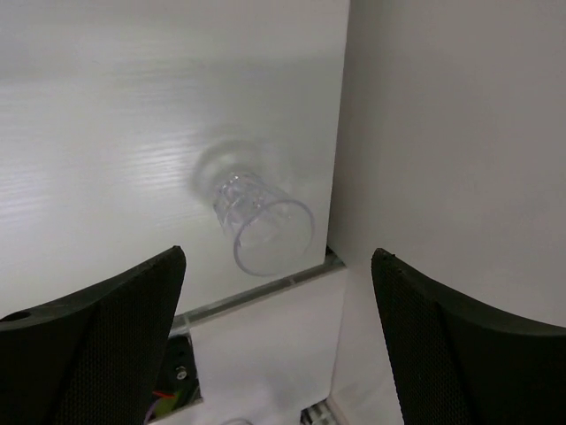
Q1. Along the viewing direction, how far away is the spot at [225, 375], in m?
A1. 0.397 metres.

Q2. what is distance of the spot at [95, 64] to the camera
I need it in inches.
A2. 7.9 inches.

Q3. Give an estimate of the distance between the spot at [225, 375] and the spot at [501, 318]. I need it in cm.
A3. 38.3 centimetres.

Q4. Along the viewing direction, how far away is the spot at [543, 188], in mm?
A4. 201 millimetres.

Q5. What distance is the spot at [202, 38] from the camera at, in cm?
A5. 22.2 centimetres.

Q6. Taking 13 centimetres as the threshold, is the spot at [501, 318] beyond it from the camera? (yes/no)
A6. No.

